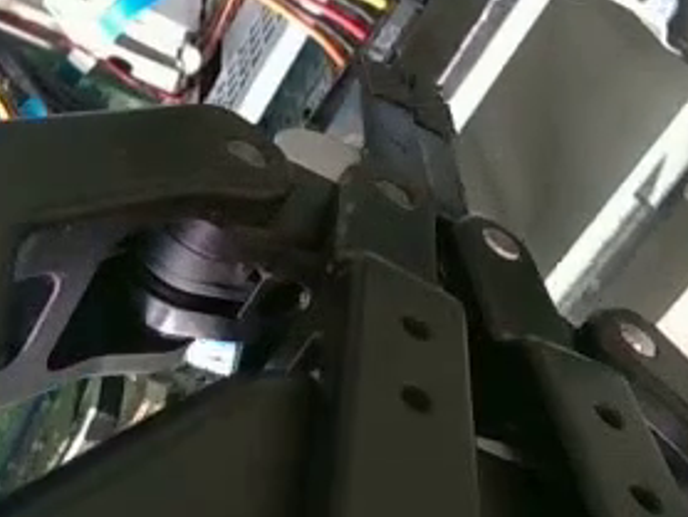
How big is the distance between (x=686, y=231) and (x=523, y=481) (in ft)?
0.45

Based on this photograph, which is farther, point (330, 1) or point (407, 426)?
point (330, 1)

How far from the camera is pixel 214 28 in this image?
280 millimetres

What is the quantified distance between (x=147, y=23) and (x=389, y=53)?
0.16 metres

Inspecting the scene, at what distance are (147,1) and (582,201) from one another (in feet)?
0.44

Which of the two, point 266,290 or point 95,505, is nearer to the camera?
point 95,505

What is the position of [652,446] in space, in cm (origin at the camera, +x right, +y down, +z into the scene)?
(2.9, 1.8, 9.5)

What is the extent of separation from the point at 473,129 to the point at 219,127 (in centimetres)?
24.4

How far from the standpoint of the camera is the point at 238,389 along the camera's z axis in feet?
0.28

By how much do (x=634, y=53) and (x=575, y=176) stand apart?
3.8 centimetres

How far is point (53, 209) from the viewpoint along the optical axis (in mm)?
88

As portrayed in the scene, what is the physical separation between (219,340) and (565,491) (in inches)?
1.63

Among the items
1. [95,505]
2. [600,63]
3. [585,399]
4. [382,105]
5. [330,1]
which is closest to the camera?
[95,505]

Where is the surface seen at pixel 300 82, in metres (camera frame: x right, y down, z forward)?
(-0.010, -0.039, 0.214)

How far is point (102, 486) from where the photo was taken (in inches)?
2.77

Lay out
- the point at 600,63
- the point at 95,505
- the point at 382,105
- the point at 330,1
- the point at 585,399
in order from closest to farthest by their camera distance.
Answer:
the point at 95,505
the point at 585,399
the point at 382,105
the point at 330,1
the point at 600,63

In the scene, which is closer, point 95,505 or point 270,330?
point 95,505

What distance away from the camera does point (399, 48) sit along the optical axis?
0.667 ft

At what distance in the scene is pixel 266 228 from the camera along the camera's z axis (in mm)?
111

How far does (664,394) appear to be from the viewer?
11.3cm

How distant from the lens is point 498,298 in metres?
0.12

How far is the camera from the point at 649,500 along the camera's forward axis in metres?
0.09

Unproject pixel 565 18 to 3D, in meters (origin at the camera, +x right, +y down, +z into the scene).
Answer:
(0.070, -0.076, 0.309)
